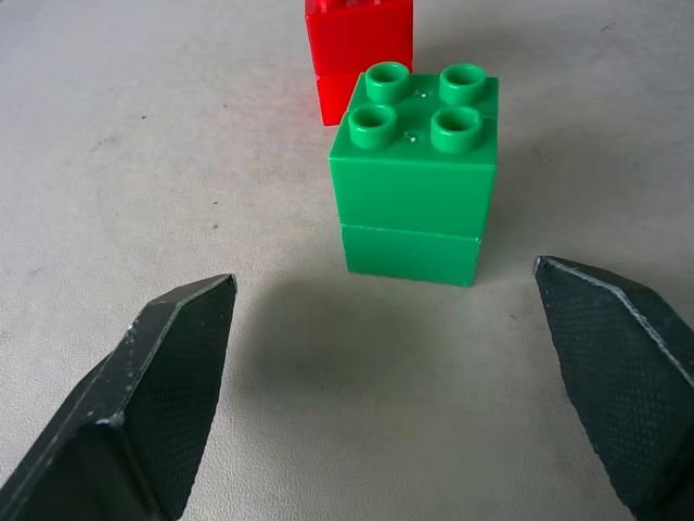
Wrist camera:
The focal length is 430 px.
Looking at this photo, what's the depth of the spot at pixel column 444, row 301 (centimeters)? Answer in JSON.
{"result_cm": 10.5}

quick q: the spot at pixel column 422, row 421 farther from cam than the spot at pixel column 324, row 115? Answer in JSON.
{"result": false}

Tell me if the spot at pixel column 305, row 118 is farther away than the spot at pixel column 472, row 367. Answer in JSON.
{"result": true}

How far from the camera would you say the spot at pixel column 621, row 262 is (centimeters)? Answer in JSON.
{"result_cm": 10.5}

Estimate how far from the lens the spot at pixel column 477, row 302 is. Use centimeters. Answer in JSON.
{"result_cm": 10.4}

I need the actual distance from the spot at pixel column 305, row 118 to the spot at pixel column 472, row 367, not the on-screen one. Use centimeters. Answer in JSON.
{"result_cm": 10.4}

